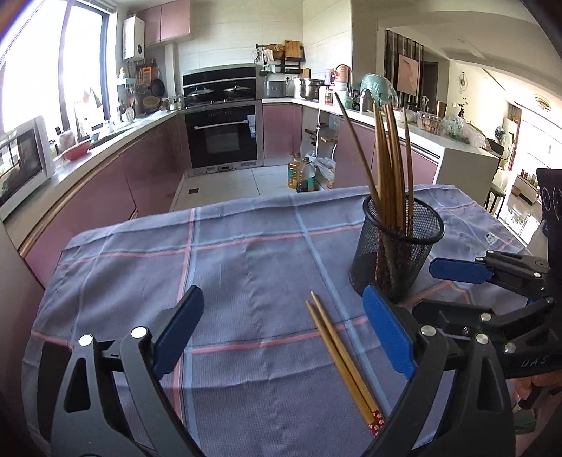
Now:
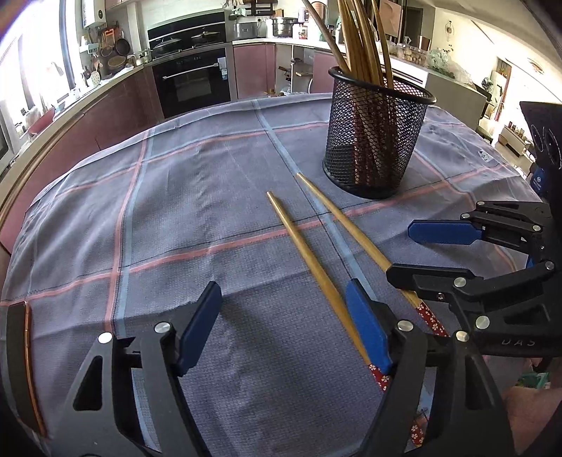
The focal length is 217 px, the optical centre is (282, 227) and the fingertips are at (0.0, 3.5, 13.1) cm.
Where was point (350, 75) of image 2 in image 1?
[379, 207]
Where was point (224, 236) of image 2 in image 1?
[273, 334]
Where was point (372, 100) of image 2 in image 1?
[394, 242]
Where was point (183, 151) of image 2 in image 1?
[231, 245]
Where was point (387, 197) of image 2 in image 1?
[398, 302]
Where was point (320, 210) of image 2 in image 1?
[345, 317]
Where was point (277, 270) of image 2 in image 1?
[311, 362]
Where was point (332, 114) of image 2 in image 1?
[362, 240]
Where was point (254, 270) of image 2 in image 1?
[295, 361]
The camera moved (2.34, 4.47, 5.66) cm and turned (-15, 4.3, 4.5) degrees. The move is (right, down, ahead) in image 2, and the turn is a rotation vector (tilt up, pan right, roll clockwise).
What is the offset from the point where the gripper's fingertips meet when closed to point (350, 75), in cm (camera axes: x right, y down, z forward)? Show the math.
Match in image 1: (379, 207)
Lens distortion: too large to triangulate
Depth: about 14.3 cm
Right of the camera: about 5.7 cm
Down from the camera: about -12.8 cm
From the fingertips = (right, down, depth) - fingertips = (5.7, -12.8, 14.3) - (0.0, 3.5, 13.1) = (5.7, -16.3, 1.2) cm
Between the fingers? no
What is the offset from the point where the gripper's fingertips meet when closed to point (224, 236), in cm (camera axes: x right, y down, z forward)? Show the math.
Match in image 1: (273, 334)
Lens distortion: small
Corrected for the turn = (273, 334) rotated by (15, -4.3, -4.5) degrees = (264, 271)
Disparity in x = 264 - 224 = 40 px
Pixels from centre = 264 - 282 = -18 px
Depth = (focal length * move right - pixels from centre * move ahead) / disparity = (217 * 2.34 - (-18) * 5.66) / 40 = (507.78 - (-101.88)) / 40 = 609.66 / 40 = 15.2 cm
Right of the camera = (x - centre x) * depth / focal length = (224 - 282) * 15.2 / 217 = -4.1 cm
Down from the camera = (y - centre y) * depth / focal length = (236 - 227) * 15.2 / 217 = 0.6 cm
From the fingertips = (right, down, depth) - fingertips = (-4.1, 0.6, 15.2) - (0.0, 3.5, 13.1) = (-4.1, -2.9, 2.1) cm
Between the fingers? no
